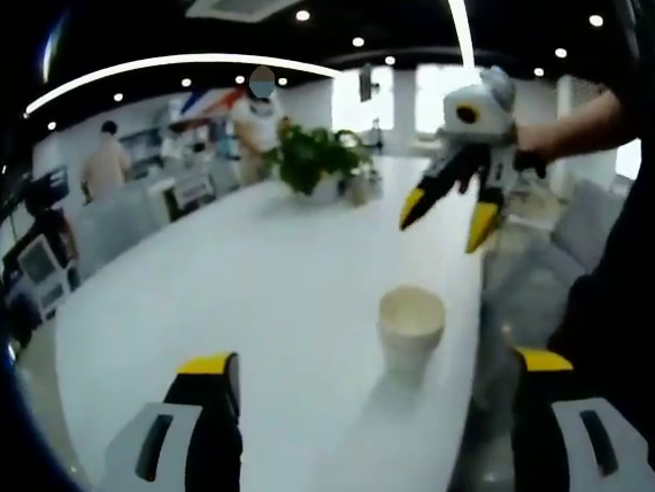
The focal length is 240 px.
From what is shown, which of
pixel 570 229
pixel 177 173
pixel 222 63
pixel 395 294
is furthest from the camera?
pixel 222 63

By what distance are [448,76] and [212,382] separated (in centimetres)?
581.4

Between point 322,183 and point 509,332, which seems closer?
point 509,332

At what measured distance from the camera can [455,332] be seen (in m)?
0.323

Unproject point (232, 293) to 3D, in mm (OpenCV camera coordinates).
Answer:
(-202, 97, 481)

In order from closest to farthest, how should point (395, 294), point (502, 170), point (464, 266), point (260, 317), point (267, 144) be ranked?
point (502, 170) < point (395, 294) < point (260, 317) < point (464, 266) < point (267, 144)

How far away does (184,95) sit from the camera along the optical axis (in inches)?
151.79

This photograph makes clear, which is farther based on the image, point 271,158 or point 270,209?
point 270,209

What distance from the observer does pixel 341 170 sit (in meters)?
0.847

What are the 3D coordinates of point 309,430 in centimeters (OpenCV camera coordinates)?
(-3.1, 21.4, 22.8)

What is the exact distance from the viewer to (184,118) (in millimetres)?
3973

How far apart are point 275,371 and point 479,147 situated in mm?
394

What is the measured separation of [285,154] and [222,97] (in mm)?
5444

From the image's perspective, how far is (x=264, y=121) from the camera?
1.449 meters

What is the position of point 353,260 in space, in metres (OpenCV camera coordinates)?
(0.058, 0.032, 0.546)

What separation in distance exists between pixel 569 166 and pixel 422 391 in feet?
16.339

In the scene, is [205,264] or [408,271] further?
[205,264]

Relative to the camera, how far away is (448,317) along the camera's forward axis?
35.2cm

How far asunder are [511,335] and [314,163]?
0.734m

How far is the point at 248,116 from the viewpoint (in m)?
1.396

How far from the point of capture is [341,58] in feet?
13.775

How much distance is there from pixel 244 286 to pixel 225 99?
19.259 feet

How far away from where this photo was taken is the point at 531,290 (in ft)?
0.836
